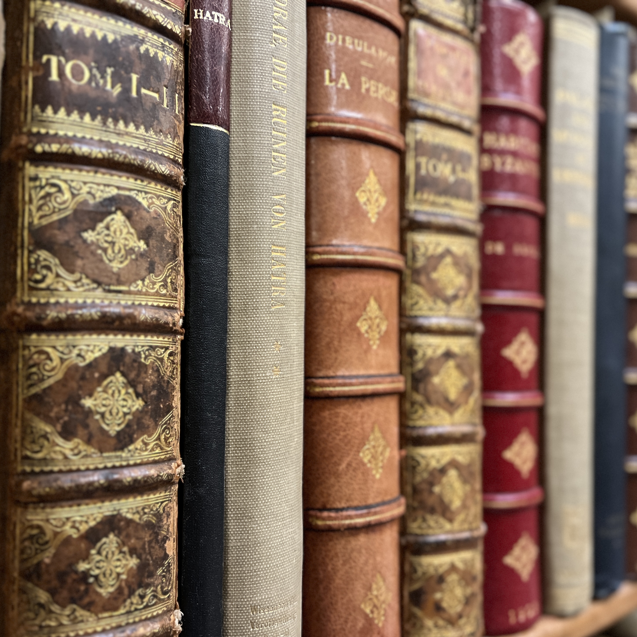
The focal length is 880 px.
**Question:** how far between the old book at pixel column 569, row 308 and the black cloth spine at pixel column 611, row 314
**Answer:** 1.5 in

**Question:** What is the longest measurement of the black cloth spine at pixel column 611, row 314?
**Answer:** 13.5 in

